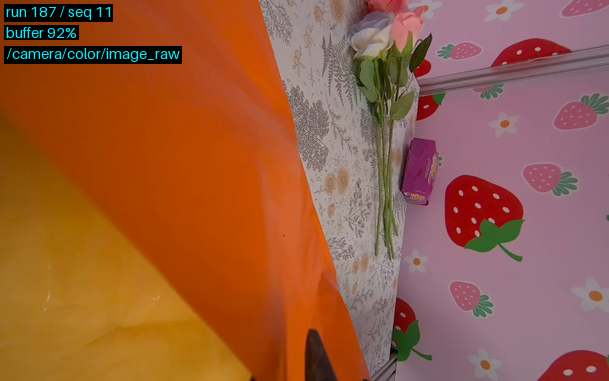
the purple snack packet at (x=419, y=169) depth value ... 0.64 metres
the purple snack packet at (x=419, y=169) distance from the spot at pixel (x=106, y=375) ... 0.65 metres
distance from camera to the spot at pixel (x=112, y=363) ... 0.15 metres
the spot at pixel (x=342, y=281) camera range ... 0.45 metres
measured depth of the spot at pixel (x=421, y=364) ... 0.70 metres
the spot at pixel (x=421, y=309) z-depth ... 0.72 metres
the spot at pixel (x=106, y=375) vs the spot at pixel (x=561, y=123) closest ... the spot at pixel (x=106, y=375)
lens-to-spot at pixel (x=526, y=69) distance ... 0.66 metres
